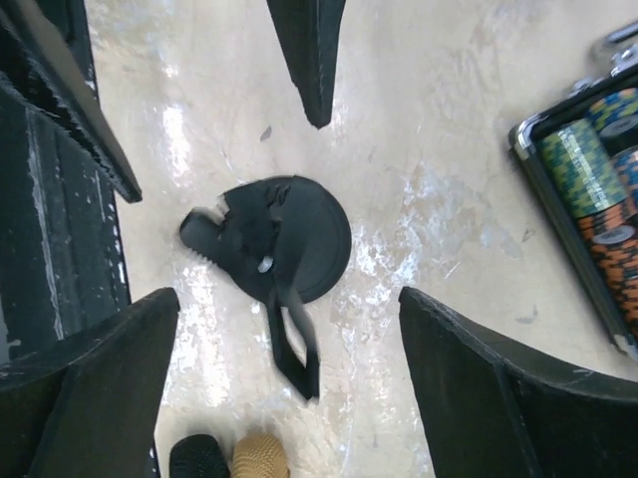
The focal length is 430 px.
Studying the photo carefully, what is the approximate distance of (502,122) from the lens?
37.7 cm

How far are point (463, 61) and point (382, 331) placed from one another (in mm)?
240

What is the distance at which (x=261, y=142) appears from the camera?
0.373 meters

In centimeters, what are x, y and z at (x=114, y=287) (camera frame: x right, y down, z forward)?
(-17.9, 4.2, 36.6)

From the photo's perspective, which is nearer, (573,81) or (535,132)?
(535,132)

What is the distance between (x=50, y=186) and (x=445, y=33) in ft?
1.203

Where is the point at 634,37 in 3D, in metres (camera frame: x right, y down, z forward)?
(0.262, -0.168, 0.377)

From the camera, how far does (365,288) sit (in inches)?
14.68

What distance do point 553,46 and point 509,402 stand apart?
393 millimetres

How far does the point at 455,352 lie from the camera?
104 mm

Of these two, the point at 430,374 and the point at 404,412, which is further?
the point at 404,412

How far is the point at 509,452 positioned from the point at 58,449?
0.078m

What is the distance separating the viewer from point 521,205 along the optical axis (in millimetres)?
376

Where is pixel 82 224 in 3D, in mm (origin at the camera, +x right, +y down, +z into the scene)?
(-207, -13, 364)

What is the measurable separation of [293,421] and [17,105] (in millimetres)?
366

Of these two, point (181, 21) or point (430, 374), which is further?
point (181, 21)

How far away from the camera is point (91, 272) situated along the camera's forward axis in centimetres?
36.4

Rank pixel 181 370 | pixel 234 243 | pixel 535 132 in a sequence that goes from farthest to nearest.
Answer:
1. pixel 181 370
2. pixel 535 132
3. pixel 234 243

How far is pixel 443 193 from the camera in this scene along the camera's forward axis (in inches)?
14.77

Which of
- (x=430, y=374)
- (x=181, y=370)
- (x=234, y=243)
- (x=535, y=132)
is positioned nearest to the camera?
(x=430, y=374)

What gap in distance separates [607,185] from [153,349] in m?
0.341

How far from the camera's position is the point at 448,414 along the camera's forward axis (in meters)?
0.108

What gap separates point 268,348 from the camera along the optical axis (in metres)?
0.369
